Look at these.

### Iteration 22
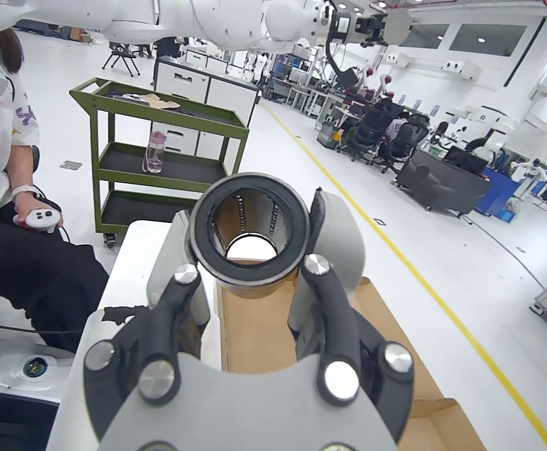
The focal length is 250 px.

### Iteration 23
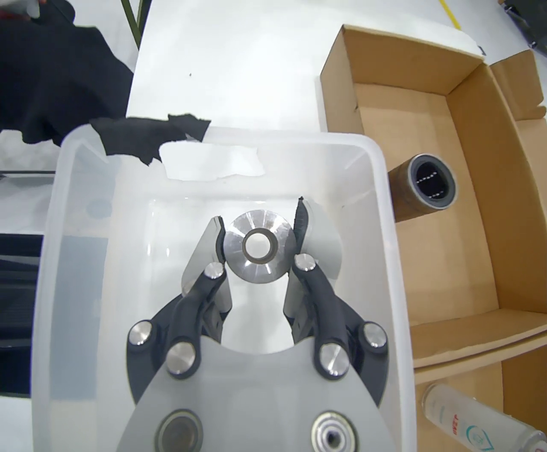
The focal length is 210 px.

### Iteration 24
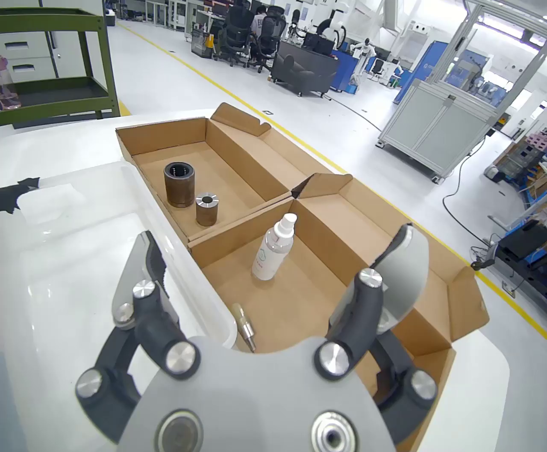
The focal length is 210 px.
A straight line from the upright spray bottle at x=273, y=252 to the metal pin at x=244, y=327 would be 11 cm long.
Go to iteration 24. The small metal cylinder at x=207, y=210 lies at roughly 35 cm from the camera.
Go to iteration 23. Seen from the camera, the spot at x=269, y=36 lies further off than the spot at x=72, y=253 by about 17 cm.
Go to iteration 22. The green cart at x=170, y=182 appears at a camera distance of 114 cm.
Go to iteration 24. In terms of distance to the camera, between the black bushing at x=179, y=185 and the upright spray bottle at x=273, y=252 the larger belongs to the black bushing.
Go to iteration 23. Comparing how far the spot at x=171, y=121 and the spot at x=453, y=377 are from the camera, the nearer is the spot at x=171, y=121.
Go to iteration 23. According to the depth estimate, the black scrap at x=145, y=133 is 12 cm from the camera.
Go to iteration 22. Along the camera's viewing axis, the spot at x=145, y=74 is 389 cm out.
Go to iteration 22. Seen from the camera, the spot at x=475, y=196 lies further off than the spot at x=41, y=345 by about 249 cm.
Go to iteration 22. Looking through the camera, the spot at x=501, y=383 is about 133 cm away.
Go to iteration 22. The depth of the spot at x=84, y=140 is 200 cm.
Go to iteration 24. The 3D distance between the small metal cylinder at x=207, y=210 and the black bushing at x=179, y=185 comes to 7 cm.
